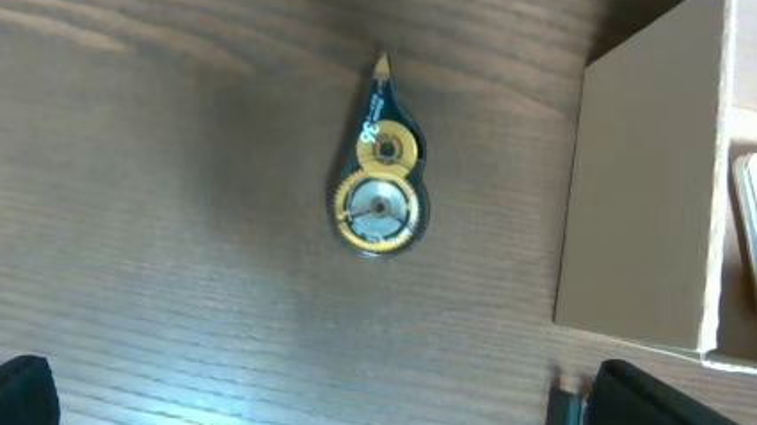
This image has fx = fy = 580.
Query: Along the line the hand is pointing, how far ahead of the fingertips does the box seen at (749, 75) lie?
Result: 0.196 meters
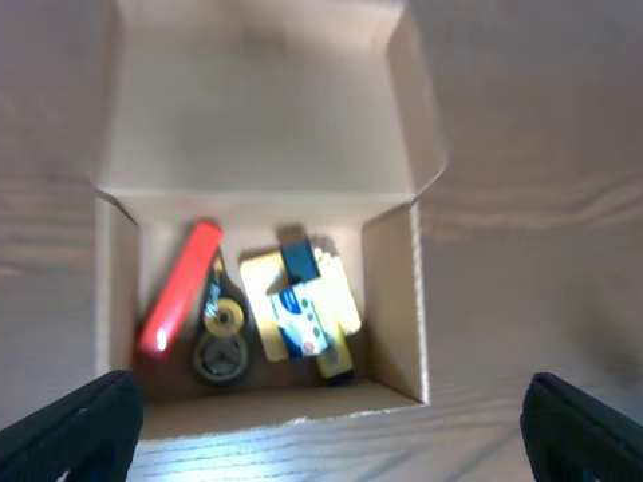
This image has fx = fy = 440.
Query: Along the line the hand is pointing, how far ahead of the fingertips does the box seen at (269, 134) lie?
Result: 0.212 meters
